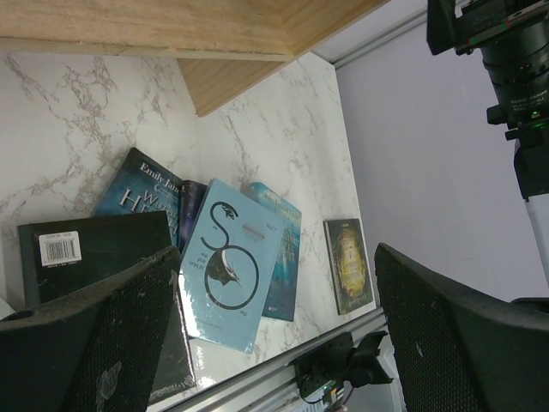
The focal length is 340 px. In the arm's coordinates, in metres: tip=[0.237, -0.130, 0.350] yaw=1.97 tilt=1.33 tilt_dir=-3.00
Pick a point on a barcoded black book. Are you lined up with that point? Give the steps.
Barcoded black book: pixel (67, 255)
Spot straight below the gripper: (56, 295)
Offset right in the picture ≈ -0.009 m (as if seen from straight overhead; perspective puts the point's pixel right of the landing spot)
Offset up in the picture ≈ 0.038 m
Picture right, in the arm's axes = (cos(yaw), sin(yaw)) = (cos(1.97), sin(1.97)) = (-0.389, 0.921)
Picture up, in the arm's axes = (-sin(yaw), cos(yaw)) = (-0.921, -0.389)
Move = offset right · picture right + offset up · picture up = -0.009 · (-0.389, 0.921) + 0.038 · (-0.921, -0.389) = (-0.031, -0.023) m
Goal = tip + move = (0.237, -0.130) + (-0.031, -0.023) = (0.206, -0.153) m
Distance to move = √((-0.031)² + (-0.023)²) = 0.039 m
Lined up (within 0.02 m)? 0.039 ≥ 0.02, so no
